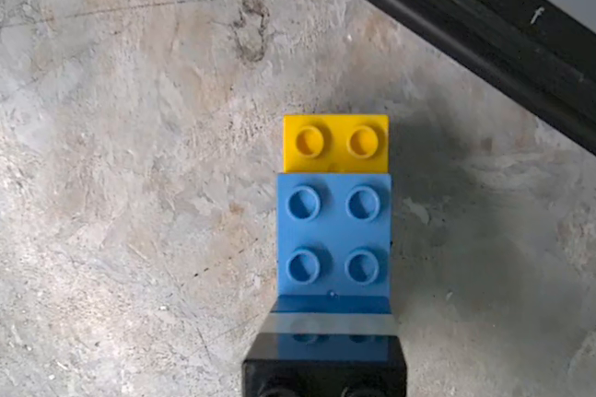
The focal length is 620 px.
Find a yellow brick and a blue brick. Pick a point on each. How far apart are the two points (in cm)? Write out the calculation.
Yellow brick: at (330, 145), depth: about 17.1 cm
Blue brick: at (336, 221), depth: about 16.1 cm
Gap across the image: about 2.0 cm
Depth gap = 17.1 - 16.1 = 1.0 cm
Straight-line distance = sqrt(gap across the image^2 + depth gap^2) = sqrt(2.0^2 + 1.0^2) = 2.2 cm
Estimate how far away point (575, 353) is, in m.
0.23
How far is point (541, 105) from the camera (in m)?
0.21
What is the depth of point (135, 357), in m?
0.24
